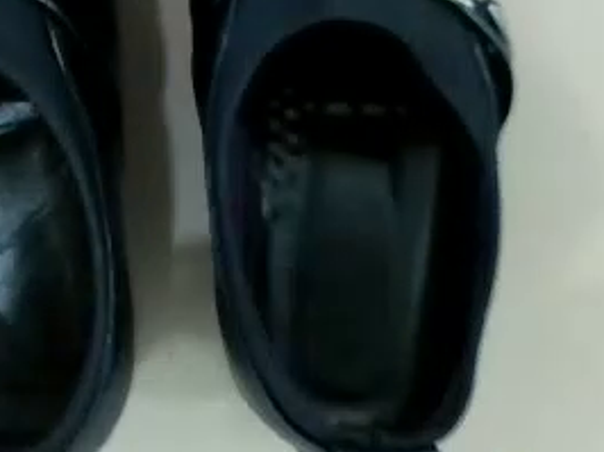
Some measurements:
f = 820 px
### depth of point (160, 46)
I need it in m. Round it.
0.26

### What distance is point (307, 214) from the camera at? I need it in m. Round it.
0.19

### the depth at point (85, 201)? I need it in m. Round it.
0.18

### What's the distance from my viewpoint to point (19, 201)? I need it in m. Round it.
0.19

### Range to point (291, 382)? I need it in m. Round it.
0.19

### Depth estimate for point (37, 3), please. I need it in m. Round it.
0.17

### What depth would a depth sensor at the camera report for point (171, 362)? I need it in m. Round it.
0.28

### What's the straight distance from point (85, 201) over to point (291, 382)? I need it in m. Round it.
0.06

